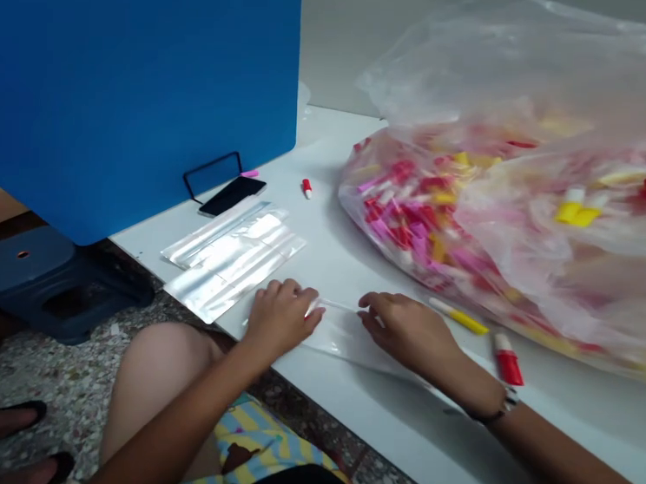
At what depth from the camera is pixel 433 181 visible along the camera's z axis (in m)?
0.428

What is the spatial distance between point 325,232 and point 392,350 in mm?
285

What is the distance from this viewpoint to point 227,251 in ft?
1.359

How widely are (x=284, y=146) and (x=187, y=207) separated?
12.80 inches

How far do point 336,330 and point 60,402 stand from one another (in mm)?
1066

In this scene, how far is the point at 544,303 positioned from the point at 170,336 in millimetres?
432

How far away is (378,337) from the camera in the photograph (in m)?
0.317

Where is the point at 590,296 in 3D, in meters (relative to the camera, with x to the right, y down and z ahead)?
(0.274, 0.076, 0.367)

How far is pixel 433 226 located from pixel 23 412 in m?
1.281

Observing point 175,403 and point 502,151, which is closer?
point 175,403

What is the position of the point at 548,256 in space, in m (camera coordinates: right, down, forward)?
(0.210, 0.017, 0.323)

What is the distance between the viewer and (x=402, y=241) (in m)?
0.425

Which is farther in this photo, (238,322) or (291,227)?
(291,227)

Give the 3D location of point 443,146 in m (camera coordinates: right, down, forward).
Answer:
(0.183, -0.201, 0.484)

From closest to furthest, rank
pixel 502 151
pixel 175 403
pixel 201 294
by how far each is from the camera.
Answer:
1. pixel 175 403
2. pixel 201 294
3. pixel 502 151

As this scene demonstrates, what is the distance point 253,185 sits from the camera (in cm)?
59.4

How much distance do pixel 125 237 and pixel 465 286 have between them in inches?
22.06

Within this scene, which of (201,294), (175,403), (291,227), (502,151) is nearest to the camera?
(175,403)

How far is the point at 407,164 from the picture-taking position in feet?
1.478

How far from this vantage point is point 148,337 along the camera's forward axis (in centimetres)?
32.3

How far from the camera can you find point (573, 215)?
372 mm

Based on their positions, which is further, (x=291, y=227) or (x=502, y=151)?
(x=291, y=227)

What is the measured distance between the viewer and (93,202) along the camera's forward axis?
1.390ft
